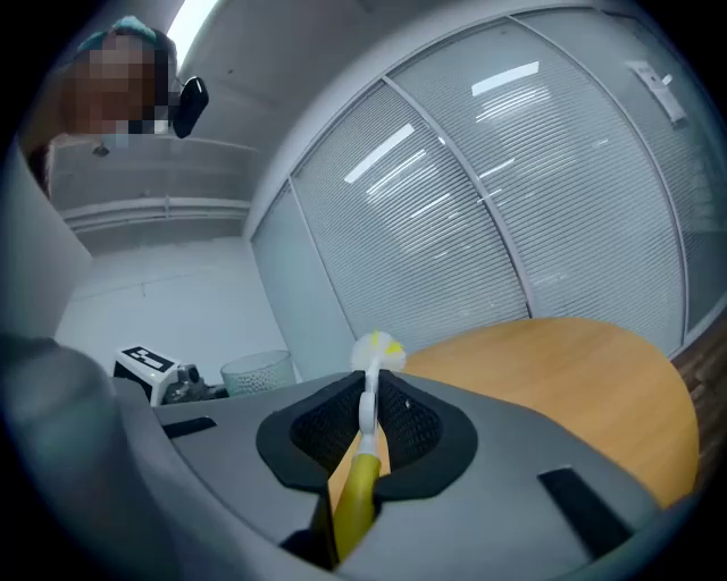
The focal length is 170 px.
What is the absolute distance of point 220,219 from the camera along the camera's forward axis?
1744 mm

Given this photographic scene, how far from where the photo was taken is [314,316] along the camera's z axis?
1378 millimetres

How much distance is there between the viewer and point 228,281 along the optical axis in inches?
62.85

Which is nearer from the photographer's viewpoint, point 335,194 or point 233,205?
point 335,194

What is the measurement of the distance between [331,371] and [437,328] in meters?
1.045

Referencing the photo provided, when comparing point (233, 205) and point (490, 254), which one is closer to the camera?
point (490, 254)

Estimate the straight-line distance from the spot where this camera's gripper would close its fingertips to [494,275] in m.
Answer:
0.796

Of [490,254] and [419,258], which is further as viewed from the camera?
[419,258]

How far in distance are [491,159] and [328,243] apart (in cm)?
104.5

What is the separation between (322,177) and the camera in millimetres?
1087

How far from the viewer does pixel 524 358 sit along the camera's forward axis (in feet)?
1.211

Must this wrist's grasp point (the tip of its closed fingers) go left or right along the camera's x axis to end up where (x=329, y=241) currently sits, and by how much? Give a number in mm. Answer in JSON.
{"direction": "left", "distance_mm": 278}

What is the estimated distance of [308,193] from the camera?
3.879 feet

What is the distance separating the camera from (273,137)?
1.312 meters

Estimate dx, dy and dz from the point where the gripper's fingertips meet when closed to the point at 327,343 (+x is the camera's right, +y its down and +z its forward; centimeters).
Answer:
(-35.3, 42.4, 124.3)

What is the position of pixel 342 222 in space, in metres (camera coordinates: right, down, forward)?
(-0.187, -0.401, 1.058)

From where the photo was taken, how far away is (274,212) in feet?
4.827

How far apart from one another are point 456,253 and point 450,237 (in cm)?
7.9

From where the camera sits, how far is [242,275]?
5.682 ft

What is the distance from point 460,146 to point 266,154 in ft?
6.162

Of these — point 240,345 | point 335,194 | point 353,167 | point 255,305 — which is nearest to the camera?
point 353,167

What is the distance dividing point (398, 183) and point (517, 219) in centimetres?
59.9

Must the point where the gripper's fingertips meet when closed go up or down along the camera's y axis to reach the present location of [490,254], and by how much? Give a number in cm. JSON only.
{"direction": "up", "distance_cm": 18.8}

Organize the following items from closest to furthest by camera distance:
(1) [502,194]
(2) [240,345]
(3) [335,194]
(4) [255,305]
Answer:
(1) [502,194], (3) [335,194], (2) [240,345], (4) [255,305]

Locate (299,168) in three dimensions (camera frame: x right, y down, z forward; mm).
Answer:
(-594, -963, 1194)

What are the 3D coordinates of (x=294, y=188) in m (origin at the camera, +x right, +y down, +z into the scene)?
(-0.631, -0.793, 1.236)

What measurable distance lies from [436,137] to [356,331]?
1239 mm
